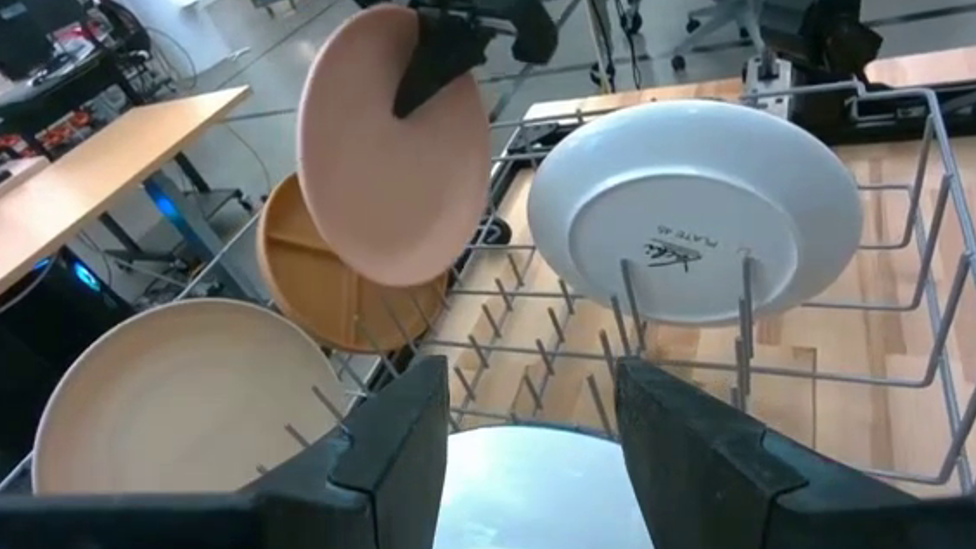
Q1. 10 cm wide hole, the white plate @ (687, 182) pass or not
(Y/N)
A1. N

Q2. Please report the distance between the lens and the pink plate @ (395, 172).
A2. about 43.5 cm

